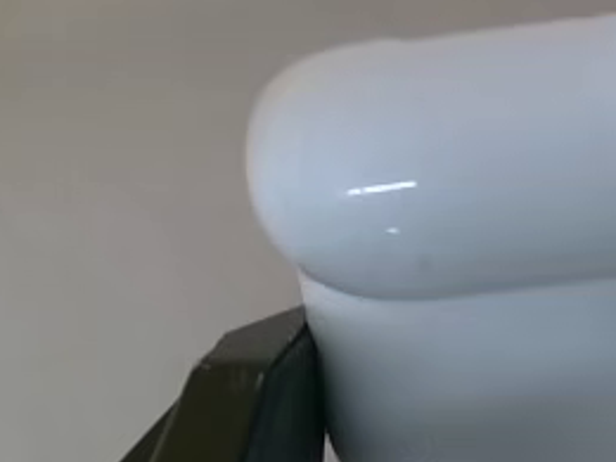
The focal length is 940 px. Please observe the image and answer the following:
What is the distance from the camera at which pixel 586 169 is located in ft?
0.228

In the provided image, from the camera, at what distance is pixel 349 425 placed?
0.088m

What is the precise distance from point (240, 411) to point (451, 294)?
0.77 inches

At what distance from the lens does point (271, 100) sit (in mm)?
79

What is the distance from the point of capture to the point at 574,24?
76 millimetres

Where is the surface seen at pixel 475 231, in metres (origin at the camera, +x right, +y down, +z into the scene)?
(0.013, 0.000, 0.072)

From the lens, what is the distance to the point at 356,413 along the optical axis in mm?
87

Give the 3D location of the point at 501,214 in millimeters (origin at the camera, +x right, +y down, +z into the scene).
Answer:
(15, -1, 72)

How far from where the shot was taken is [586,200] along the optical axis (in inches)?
2.76

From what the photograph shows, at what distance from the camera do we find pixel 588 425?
8.2 centimetres

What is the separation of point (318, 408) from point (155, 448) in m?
0.022

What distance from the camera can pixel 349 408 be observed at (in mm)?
88

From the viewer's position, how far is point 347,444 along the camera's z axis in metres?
0.089

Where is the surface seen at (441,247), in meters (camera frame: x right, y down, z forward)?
(0.011, 0.001, 0.073)

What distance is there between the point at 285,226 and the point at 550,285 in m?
0.023
